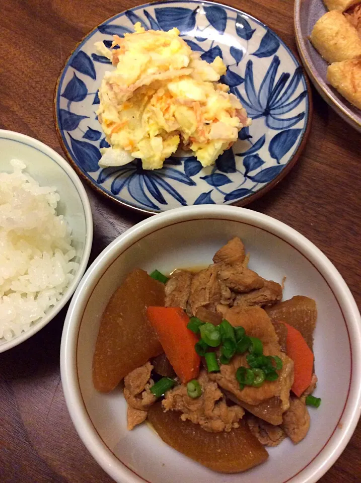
what depth is the carrot piece at pixel (299, 359) at
(Unit: cm) No need to be exact. Answer in JSON. Answer: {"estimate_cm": 27}
Depth reading at point (251, 104) in cm? No need to be exact. Answer in JSON. Answer: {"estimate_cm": 37}
Work out how far point (262, 137) is from the camera's viewpoint. (Unit: cm) No need to be exact. Answer in JSON. Answer: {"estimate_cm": 36}
distance from camera to point (210, 27) in cm? No need to be exact. Answer in JSON. Answer: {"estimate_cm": 38}
In this picture, how far from the camera is point (82, 84) in cm? No need to be exact. Answer in JSON. Answer: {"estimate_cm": 36}
What distance separates point (262, 137) from the carrot piece at pixel (299, 359) in cm? No need to be exact. Answer in JSON. Answer: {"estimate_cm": 16}
